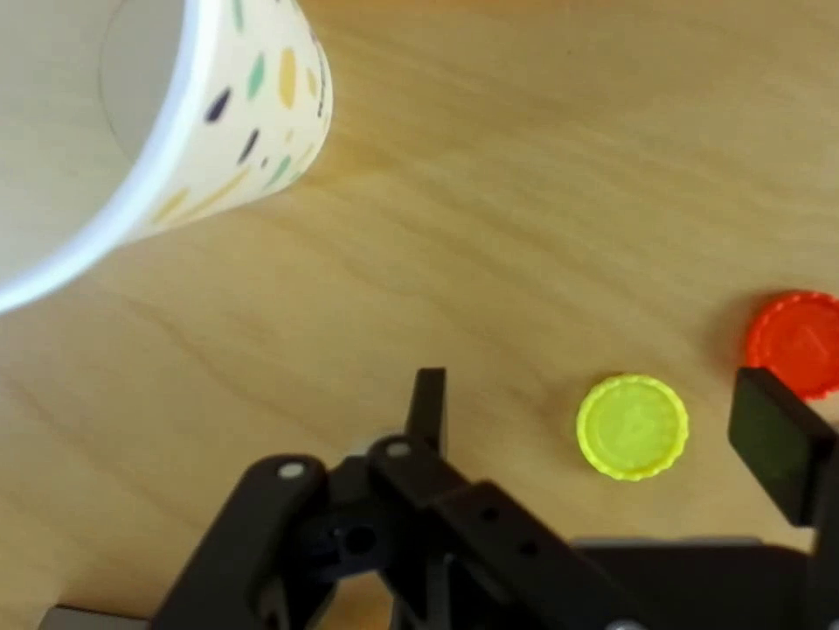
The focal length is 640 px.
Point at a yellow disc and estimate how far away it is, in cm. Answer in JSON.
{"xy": [632, 418], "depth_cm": 19.0}
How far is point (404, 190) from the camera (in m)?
0.18
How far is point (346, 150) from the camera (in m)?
0.18
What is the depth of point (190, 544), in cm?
20.7
